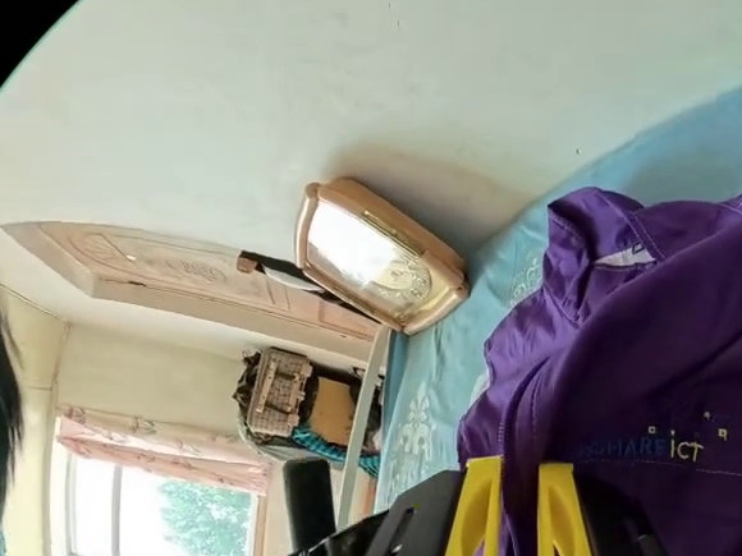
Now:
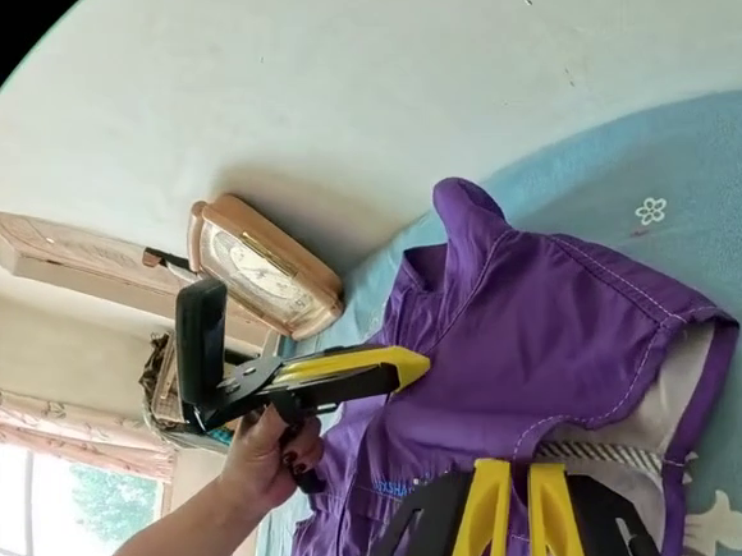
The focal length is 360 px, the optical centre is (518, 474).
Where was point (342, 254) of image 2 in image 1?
[466, 235]
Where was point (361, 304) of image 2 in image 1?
[495, 278]
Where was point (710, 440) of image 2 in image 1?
out of view
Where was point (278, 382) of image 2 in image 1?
moved
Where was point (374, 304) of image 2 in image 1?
[514, 274]
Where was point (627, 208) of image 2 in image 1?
out of view
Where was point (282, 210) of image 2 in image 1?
[402, 191]
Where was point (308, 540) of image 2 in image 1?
hidden
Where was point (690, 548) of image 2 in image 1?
out of view
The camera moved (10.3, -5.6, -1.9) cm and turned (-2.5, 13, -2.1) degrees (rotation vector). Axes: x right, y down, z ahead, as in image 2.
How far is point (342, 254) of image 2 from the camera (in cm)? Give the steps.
Match in image 1: (466, 235)
Lens distortion: too large to triangulate
Estimated depth ≈ 49.3 cm
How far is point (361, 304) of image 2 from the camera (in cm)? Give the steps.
Match in image 1: (495, 278)
Lens distortion: too large to triangulate
Estimated depth ≈ 45.8 cm
